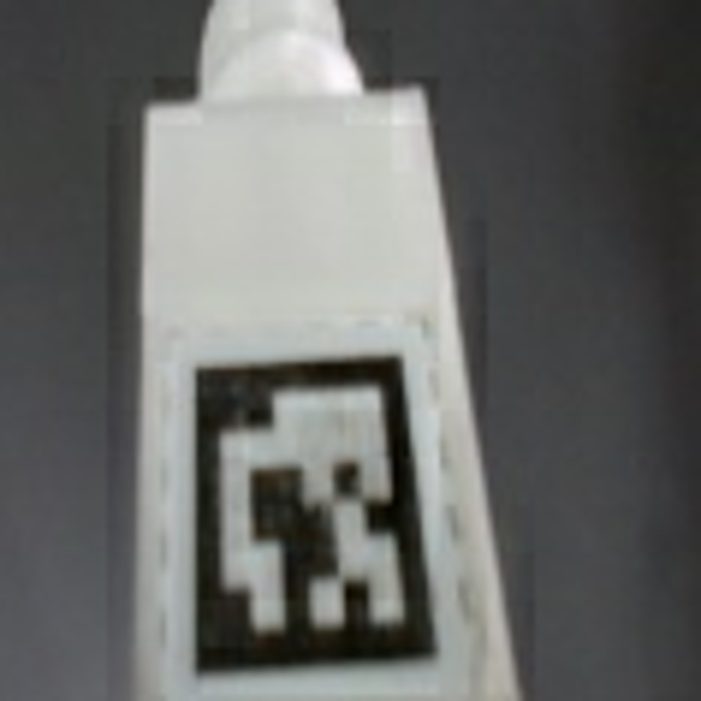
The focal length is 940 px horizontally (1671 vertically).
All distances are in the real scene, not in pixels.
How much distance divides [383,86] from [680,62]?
0.055 metres

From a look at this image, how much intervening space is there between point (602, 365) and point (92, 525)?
0.101m

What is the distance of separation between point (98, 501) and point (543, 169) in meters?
0.093

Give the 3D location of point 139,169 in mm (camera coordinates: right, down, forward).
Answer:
(-41, -20, 179)

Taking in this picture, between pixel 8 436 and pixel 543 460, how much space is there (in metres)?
0.105

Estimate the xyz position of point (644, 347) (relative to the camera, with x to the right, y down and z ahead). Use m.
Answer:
(0.056, 0.000, 0.187)

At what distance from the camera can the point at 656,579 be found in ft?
0.622

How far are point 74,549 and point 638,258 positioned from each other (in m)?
0.114

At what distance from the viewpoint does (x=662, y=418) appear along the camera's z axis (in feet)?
0.615

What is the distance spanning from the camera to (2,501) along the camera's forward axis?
0.592ft

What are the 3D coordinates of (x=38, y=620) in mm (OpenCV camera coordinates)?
(-62, 30, 182)

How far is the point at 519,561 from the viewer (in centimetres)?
18.8

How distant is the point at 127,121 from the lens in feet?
0.585

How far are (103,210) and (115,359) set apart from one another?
0.016 m

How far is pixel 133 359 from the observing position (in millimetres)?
181

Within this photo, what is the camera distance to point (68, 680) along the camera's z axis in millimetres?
183

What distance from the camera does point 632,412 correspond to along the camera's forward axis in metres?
0.187

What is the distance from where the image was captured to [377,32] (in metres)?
0.180
